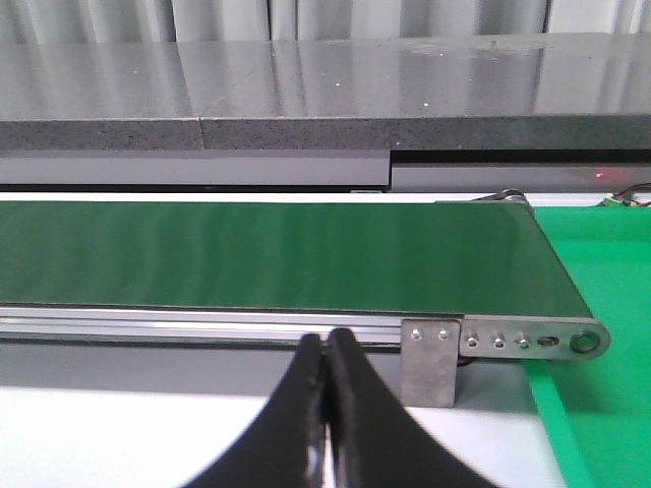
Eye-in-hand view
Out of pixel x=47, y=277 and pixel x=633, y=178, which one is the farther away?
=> Pixel x=633, y=178.
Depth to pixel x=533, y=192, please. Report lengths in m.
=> The depth is 0.584 metres.
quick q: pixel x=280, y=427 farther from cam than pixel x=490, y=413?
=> No.
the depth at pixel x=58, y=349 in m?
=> Looks like 0.390 metres.
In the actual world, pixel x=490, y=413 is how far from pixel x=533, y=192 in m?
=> Around 0.341 metres, point to point.
